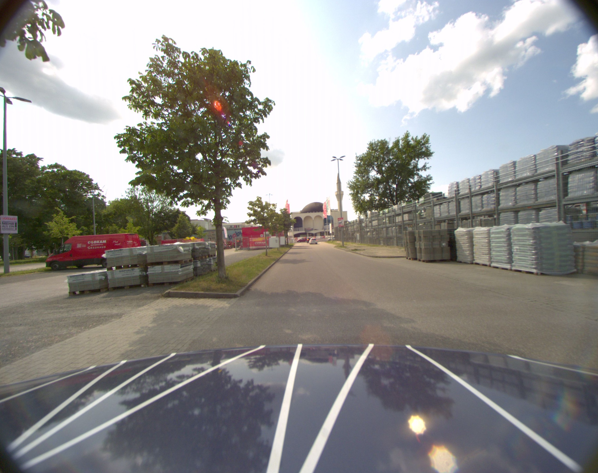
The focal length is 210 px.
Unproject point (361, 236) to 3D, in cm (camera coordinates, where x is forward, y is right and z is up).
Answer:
(3477, 1042, 5)

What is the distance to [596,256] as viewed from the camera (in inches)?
242

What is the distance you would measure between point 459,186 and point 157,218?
7210 cm

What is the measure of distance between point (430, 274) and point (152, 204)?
70.1 m

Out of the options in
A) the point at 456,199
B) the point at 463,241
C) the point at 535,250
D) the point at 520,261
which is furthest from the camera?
the point at 456,199

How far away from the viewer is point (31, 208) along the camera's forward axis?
40.0 metres

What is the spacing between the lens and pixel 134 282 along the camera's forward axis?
695cm

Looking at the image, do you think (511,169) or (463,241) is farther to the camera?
(511,169)

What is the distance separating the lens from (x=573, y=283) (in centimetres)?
600

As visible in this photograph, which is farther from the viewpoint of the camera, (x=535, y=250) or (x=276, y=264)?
(x=276, y=264)

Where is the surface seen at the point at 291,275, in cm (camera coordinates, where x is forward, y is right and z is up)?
(950, -35, -177)

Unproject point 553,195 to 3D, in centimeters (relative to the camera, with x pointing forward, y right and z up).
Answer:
(867, 1057, 169)

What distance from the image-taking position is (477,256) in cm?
899

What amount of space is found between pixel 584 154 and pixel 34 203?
2873 inches

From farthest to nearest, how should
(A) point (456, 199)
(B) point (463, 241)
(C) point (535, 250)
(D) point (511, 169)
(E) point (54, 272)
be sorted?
(E) point (54, 272) → (A) point (456, 199) → (D) point (511, 169) → (B) point (463, 241) → (C) point (535, 250)

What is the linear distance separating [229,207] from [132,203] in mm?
67794

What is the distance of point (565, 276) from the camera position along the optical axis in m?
6.56

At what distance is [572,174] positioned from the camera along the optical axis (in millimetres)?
8572

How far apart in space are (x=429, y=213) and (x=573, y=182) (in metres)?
9.14

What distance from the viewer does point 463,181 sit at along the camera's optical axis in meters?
13.6

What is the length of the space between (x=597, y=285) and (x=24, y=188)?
71733 millimetres

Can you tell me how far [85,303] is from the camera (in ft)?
20.6

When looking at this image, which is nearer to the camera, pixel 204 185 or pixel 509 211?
pixel 204 185
